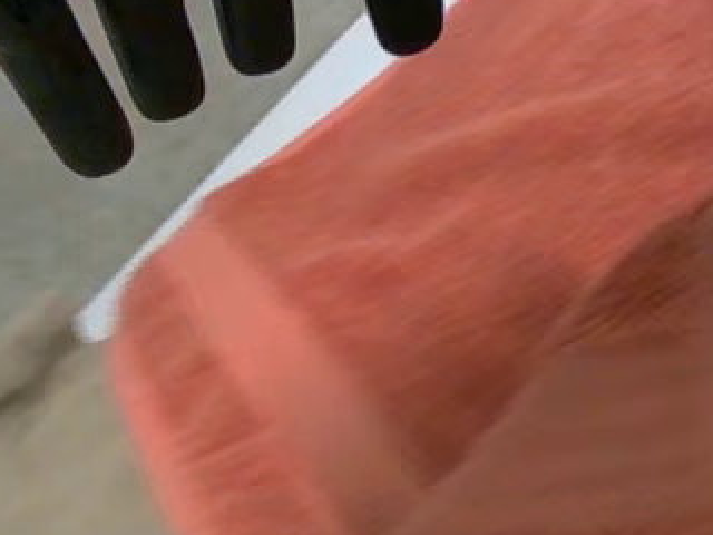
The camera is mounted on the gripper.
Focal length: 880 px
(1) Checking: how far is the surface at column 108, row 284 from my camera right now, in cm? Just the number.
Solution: 62.7
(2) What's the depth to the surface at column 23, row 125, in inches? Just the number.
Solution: 22.9
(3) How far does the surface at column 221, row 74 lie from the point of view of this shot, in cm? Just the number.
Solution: 61.1
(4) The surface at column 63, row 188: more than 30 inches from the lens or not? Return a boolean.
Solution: False
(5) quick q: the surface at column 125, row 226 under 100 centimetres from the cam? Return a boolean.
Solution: True
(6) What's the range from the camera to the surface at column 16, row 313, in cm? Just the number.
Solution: 61.1
